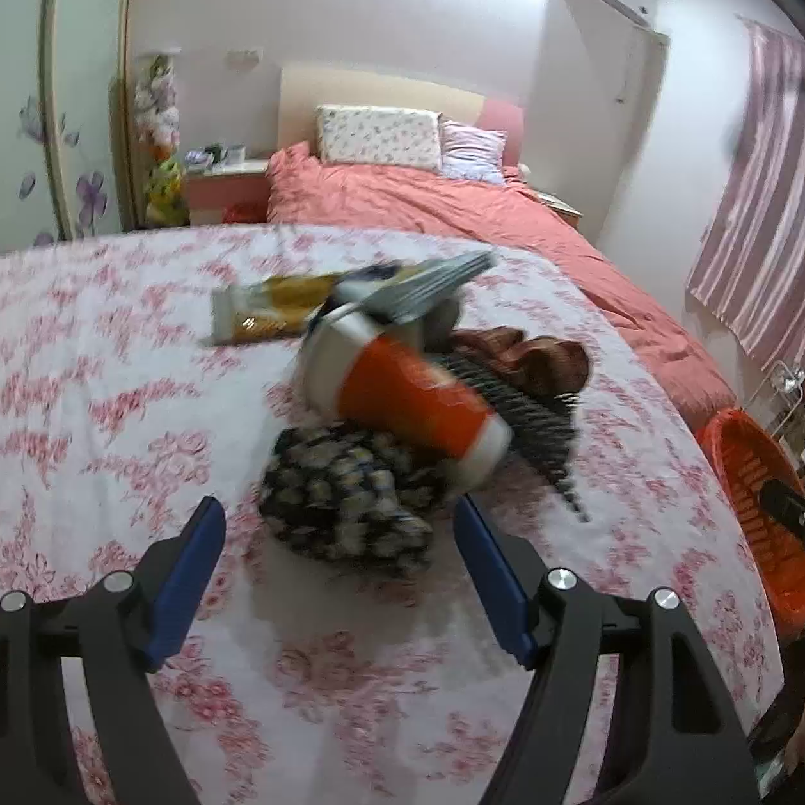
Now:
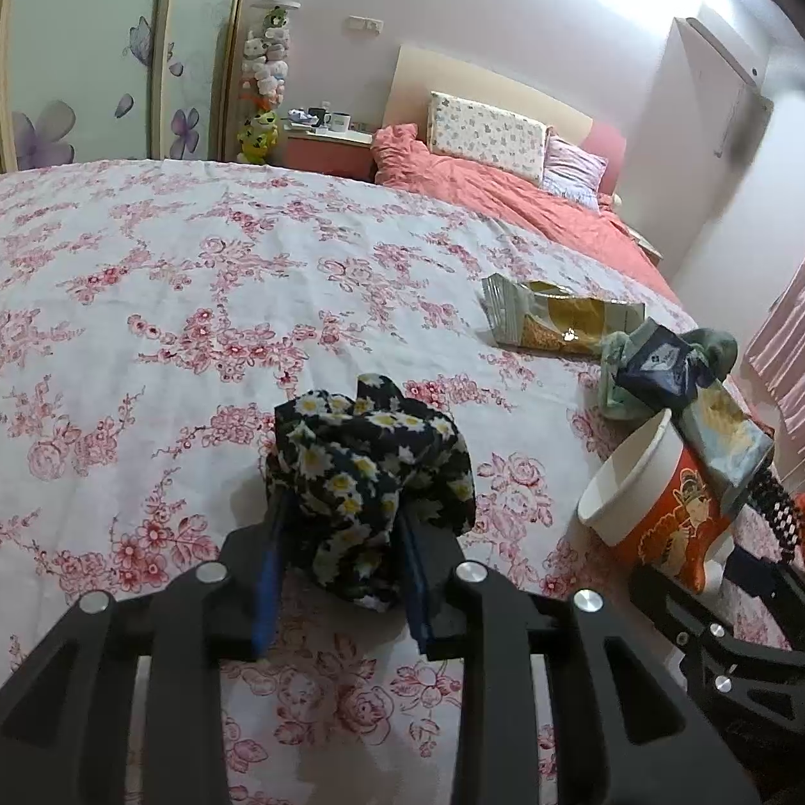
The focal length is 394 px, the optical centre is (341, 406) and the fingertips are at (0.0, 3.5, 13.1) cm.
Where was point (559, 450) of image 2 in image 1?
[239, 420]
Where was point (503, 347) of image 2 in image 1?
[219, 346]
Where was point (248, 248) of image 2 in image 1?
[55, 318]
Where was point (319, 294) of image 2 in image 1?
[85, 343]
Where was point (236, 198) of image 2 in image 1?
[62, 277]
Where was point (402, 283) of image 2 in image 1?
[151, 316]
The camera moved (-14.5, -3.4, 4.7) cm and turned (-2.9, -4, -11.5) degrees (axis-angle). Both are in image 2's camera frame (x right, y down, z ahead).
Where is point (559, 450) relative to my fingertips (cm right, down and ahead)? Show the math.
In image 1: (239, 420)
Lens distortion: too large to triangulate
Estimated depth: about 16.7 cm
Right of the camera: about 10.4 cm
Down from the camera: about 2.1 cm
From the fingertips = (right, down, depth) - fingertips = (10.4, 2.1, 16.7) - (0.0, 3.5, 13.1) = (10.4, -1.4, 3.6) cm
Between the fingers? no
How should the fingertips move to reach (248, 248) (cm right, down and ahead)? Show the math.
In image 1: (55, 318)
Lens distortion: too large to triangulate
Estimated depth: about 22.6 cm
Right of the camera: about -5.8 cm
Down from the camera: about -9.8 cm
From the fingertips = (right, down, depth) - fingertips = (-5.8, -9.8, 22.6) - (0.0, 3.5, 13.1) = (-5.8, -13.3, 9.5) cm
Between the fingers? no
